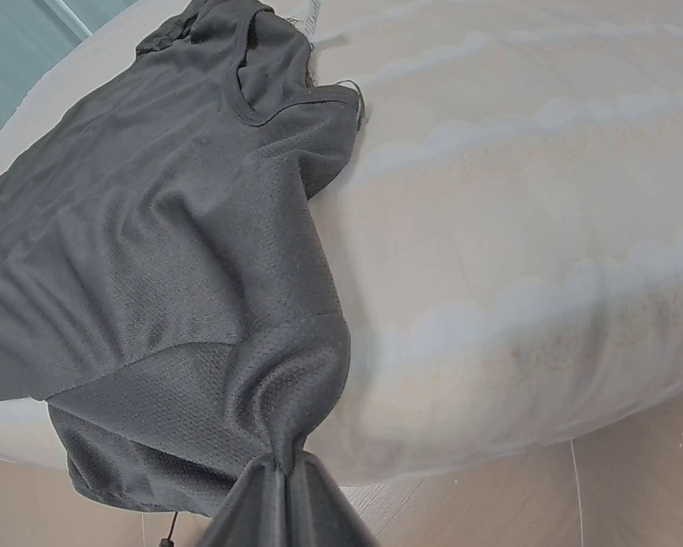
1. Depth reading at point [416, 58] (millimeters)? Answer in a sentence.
In camera coordinates, point [416, 58] has a depth of 171 mm.
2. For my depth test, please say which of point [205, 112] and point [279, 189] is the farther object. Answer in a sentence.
Of point [205, 112] and point [279, 189], the one farther from the camera is point [205, 112].
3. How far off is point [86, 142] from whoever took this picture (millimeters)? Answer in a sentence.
Measured from the camera, point [86, 142] is 237 mm away.
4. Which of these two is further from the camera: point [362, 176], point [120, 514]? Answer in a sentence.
Looking at point [362, 176] and point [120, 514], the one further back is point [120, 514].
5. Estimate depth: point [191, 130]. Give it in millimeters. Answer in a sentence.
Relative to the camera, point [191, 130] sits at a depth of 189 mm.
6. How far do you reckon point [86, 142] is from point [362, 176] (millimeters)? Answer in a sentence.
distance from point [86, 142] to point [362, 176] is roughly 293 mm
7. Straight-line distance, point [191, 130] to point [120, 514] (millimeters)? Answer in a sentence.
A straight line from point [191, 130] to point [120, 514] would be 696 mm long.
